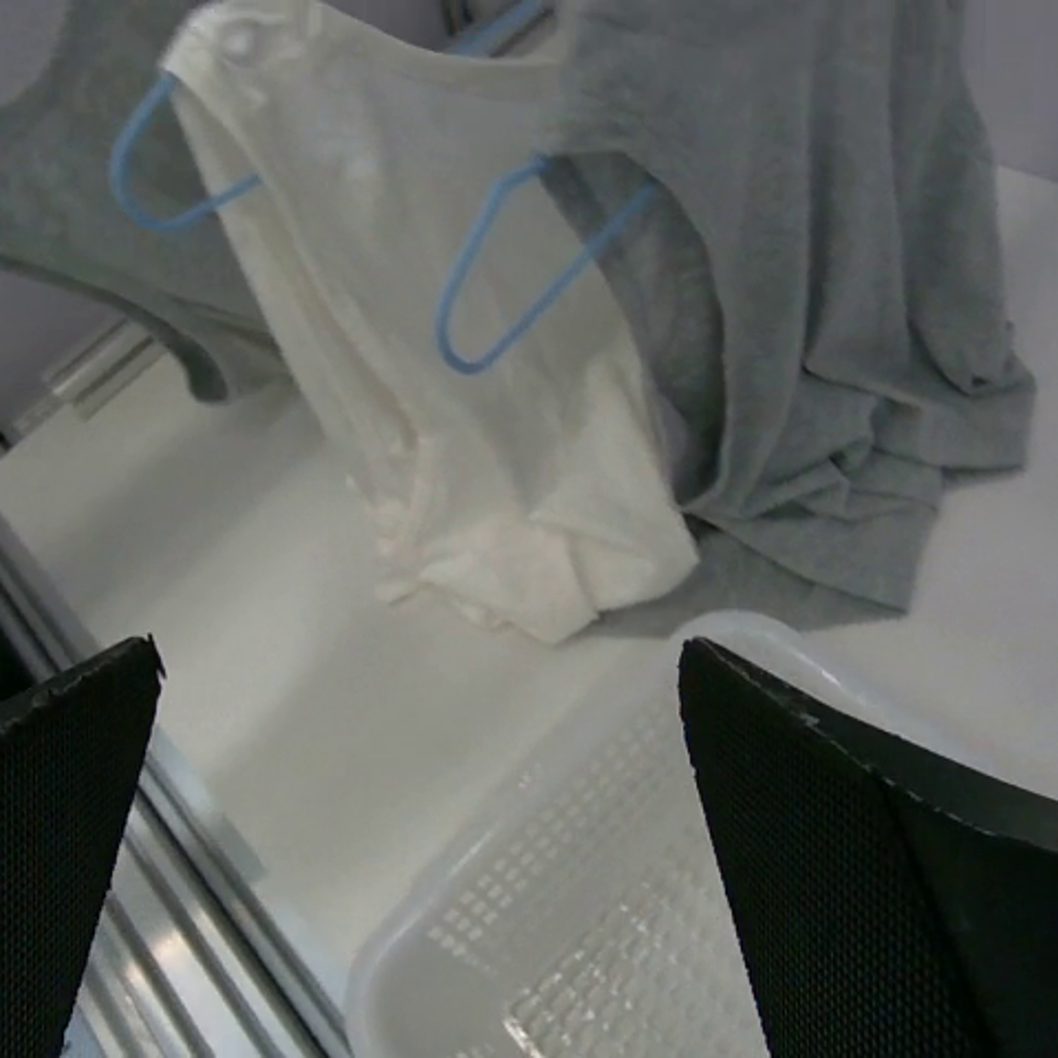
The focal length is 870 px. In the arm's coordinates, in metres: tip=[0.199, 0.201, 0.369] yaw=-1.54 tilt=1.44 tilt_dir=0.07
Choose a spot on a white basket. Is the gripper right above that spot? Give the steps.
White basket: at (569, 935)
Going straight down, the gripper lands at: (596, 937)
Gap right in the image ~ -0.014 m
Gap up in the image ~ 0.001 m
Image right, in the arm's axes = (cos(yaw), sin(yaw)) = (cos(-1.54), sin(-1.54)) = (0.031, -1.000)
Image up, in the arm's axes = (-sin(yaw), cos(yaw)) = (1.000, 0.031)
Move = gap right * image right + gap up * image up = -0.014 * (0.031, -1.000) + 0.001 * (1.000, 0.031) = (0.001, 0.014) m
Goal = tip + move = (0.199, 0.201) + (0.001, 0.014) = (0.200, 0.215) m
Length of the move = sqrt(0.001**2 + 0.014**2) = 0.014 m
Lined up (within 0.02 m)? 0.014 < 0.02, so yes
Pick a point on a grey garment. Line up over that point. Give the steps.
Grey garment: at (774, 104)
Going straight down, the gripper lands at: (596, 937)
Gap right in the image ~ 0.112 m
Gap up in the image ~ 0.236 m
Image right, in the arm's axes = (cos(yaw), sin(yaw)) = (cos(-1.54), sin(-1.54)) = (0.031, -1.000)
Image up, in the arm's axes = (-sin(yaw), cos(yaw)) = (1.000, 0.031)
Move = gap right * image right + gap up * image up = 0.112 * (0.031, -1.000) + 0.236 * (1.000, 0.031) = (0.239, -0.105) m
Goal = tip + move = (0.199, 0.201) + (0.239, -0.105) = (0.438, 0.096) m
Length of the move = sqrt(0.239**2 + (-0.105)**2) = 0.261 m
Lined up already (within 0.02 m)? 0.261 >= 0.02, so no
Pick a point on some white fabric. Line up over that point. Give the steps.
White fabric: at (514, 486)
Going straight down, the gripper lands at: (596, 937)
Gap right in the image ~ -0.016 m
Gap up in the image ~ 0.220 m
Image right, in the arm's axes = (cos(yaw), sin(yaw)) = (cos(-1.54), sin(-1.54)) = (0.031, -1.000)
Image up, in the arm's axes = (-sin(yaw), cos(yaw)) = (1.000, 0.031)
Move = gap right * image right + gap up * image up = -0.016 * (0.031, -1.000) + 0.220 * (1.000, 0.031) = (0.220, 0.023) m
Goal = tip + move = (0.199, 0.201) + (0.220, 0.023) = (0.419, 0.224) m
Length of the move = sqrt(0.220**2 + 0.023**2) = 0.221 m
Lined up already (within 0.02 m)? 0.221 >= 0.02, so no
